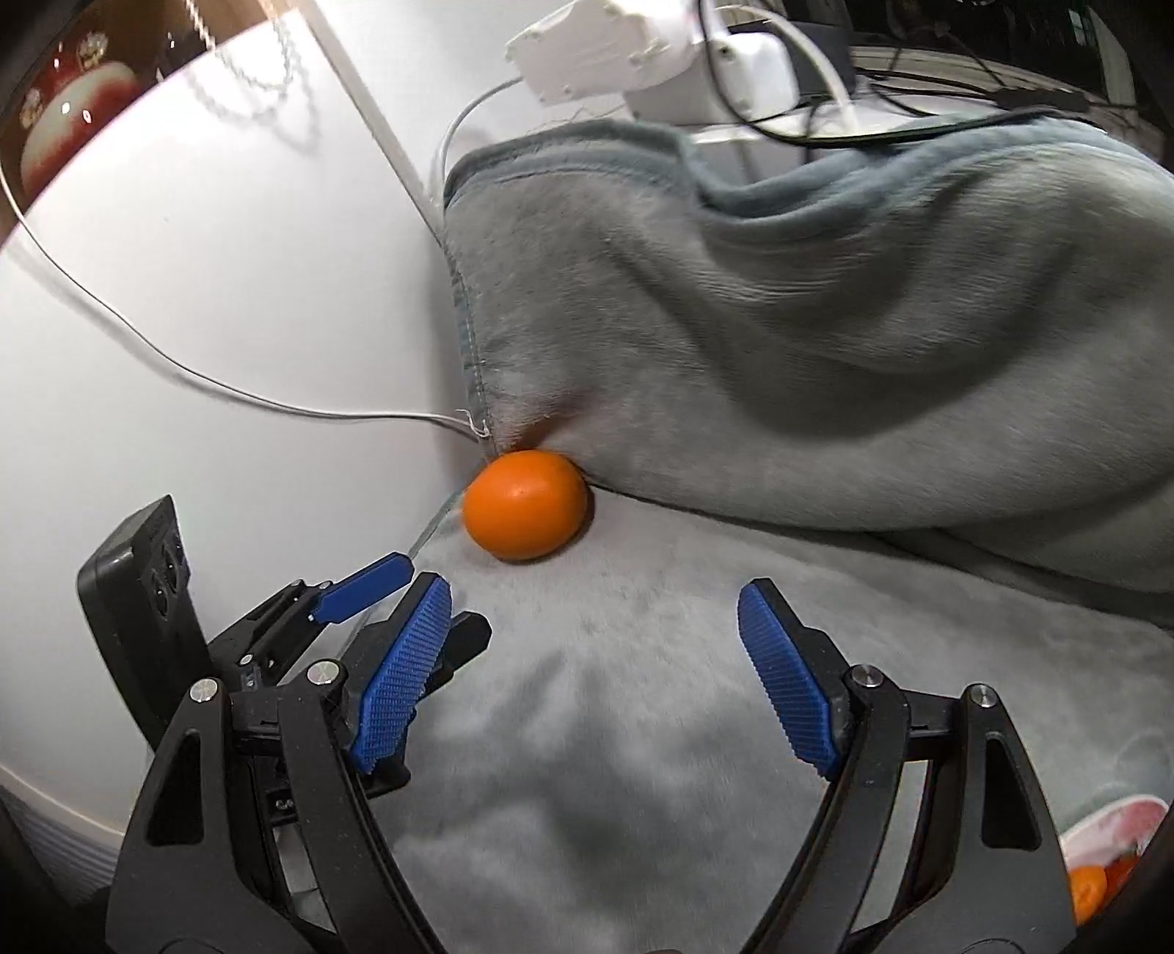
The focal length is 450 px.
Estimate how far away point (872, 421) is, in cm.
16.0
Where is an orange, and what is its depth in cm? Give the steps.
Pixel: (523, 508)
Opposite edges: (483, 548), (569, 462)
Size in pixels = sqrt((569 - 483)^2 + (548 - 462)^2) = 122 px
Real size ≈ 7.3 cm
Depth = focal length * real size / size in pixels = 450 * 7.3 / 122 = 26.9 cm
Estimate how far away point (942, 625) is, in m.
0.158
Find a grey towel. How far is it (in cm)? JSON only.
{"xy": [927, 336], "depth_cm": 11.1}
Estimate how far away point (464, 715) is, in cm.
22.4
